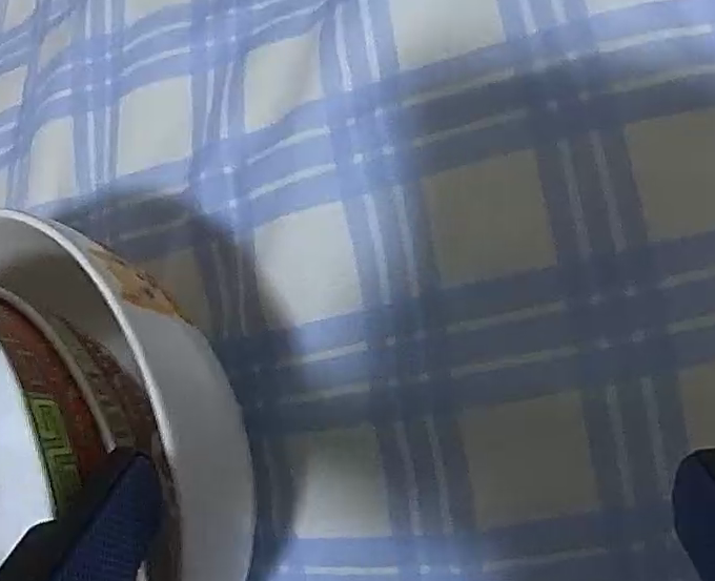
> Depth-wise, which is further back, point x=137, y=201 or point x=370, y=65?
point x=137, y=201
> How far is point x=620, y=560 from me, looking through this camera? Answer in centimeters.
12.7
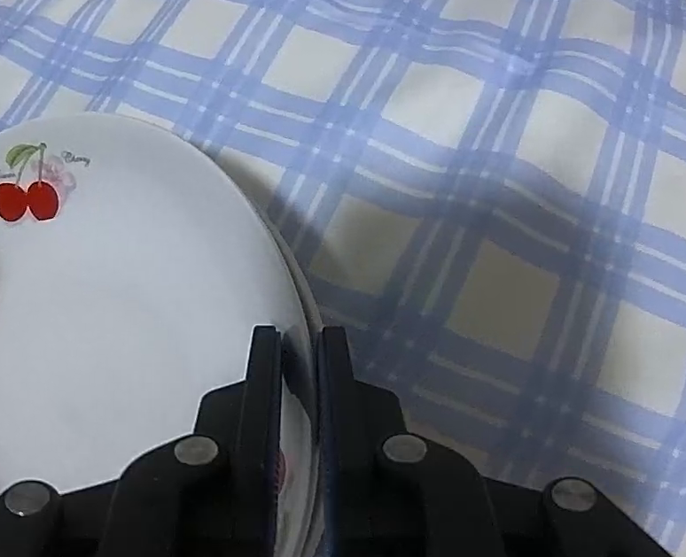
> Depth-wise, which is further back, point x=539, y=412 or point x=621, y=1?
point x=621, y=1
> How far is point x=249, y=537 from me, looking through this camera? Answer in centimeters.
7.1
